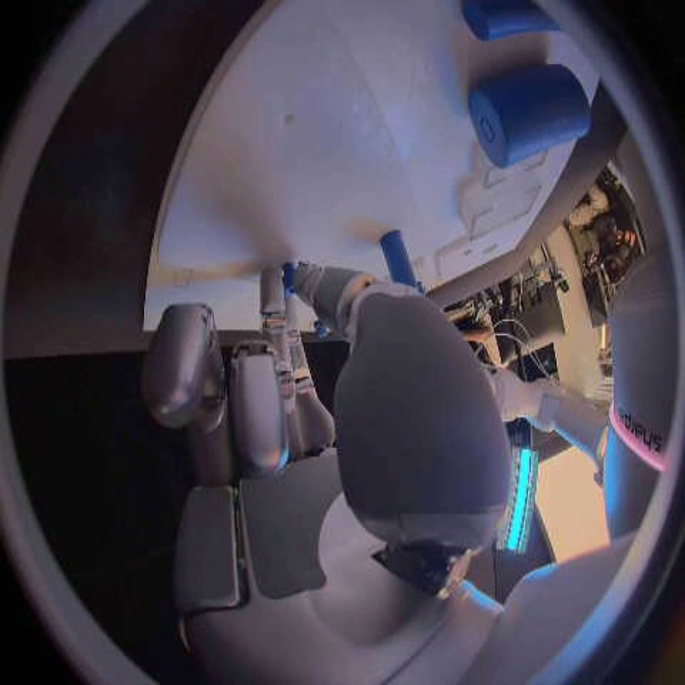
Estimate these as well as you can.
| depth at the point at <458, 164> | 0.089 meters |
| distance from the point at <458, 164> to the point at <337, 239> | 0.095 meters |
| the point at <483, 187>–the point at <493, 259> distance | 0.256 meters |
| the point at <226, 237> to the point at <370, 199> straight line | 0.089 meters |
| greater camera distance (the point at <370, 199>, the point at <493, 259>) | the point at <493, 259> |
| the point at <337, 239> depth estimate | 0.133 meters |
